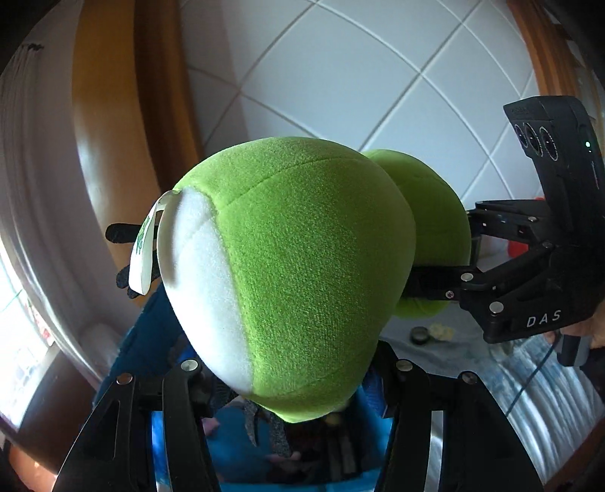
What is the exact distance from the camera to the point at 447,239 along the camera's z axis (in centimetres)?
13.4

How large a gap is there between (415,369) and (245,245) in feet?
0.250

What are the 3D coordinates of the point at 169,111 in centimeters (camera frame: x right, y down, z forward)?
(-35.1, -40.3, 47.0)

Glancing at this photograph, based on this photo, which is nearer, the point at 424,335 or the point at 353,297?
the point at 353,297

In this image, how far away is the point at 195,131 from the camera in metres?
0.535

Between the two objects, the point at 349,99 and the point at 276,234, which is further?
the point at 349,99

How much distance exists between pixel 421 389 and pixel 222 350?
7.0cm

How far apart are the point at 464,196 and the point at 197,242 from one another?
3.140ft

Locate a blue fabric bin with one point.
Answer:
(236,449)

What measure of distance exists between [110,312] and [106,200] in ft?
2.602

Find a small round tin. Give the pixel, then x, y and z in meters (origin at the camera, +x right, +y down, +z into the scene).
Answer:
[419, 335], at (0.334, 0.209, 0.555)

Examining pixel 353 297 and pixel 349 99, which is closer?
pixel 353 297

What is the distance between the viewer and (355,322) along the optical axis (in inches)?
2.71

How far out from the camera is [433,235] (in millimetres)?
129

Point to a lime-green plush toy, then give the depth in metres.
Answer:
(302, 265), 0.066 metres

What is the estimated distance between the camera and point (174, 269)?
0.074m

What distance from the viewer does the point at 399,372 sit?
0.073m

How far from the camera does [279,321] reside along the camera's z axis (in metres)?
0.066

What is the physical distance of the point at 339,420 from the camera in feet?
0.868

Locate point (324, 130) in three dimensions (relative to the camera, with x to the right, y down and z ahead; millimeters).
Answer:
(78, -383, 621)
